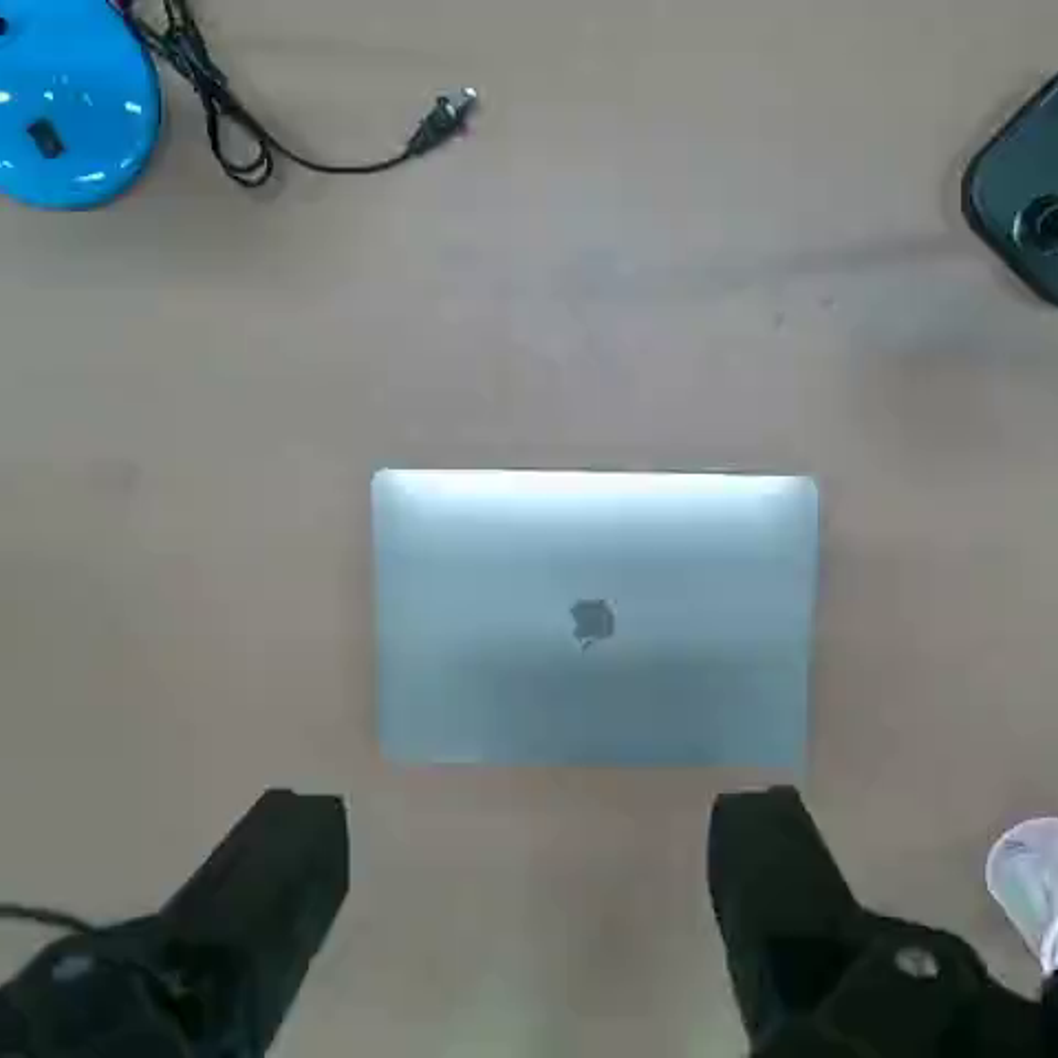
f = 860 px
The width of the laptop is two hundred eleven millimetres.
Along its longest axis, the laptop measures three hundred three millimetres.
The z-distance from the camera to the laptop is five hundred ninety-five millimetres.
